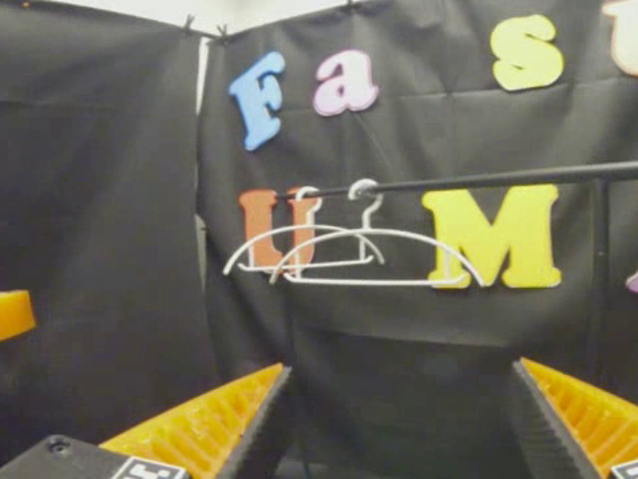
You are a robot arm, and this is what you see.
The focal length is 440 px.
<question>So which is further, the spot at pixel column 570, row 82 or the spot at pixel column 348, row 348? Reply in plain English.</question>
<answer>The farther one is the spot at pixel column 348, row 348.</answer>
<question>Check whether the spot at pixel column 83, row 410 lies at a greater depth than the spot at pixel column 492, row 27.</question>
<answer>yes</answer>
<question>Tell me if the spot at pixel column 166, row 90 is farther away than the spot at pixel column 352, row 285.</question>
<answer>yes</answer>
